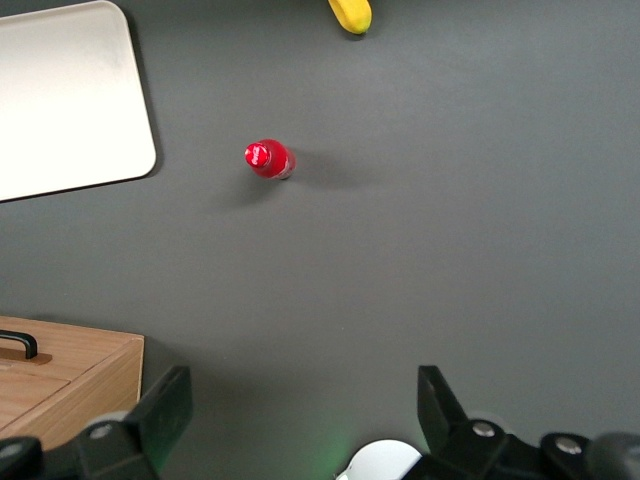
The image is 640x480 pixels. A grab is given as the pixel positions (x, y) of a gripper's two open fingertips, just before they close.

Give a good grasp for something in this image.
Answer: [[238, 170], [288, 147]]

